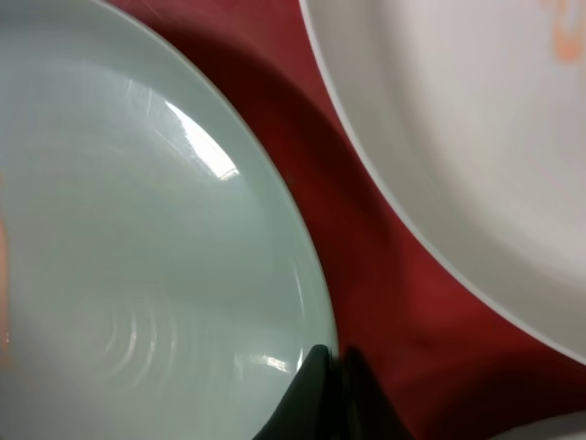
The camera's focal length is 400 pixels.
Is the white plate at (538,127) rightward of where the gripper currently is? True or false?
True

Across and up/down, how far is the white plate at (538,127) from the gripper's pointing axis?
Right by 4.4 cm, then up by 5.3 cm

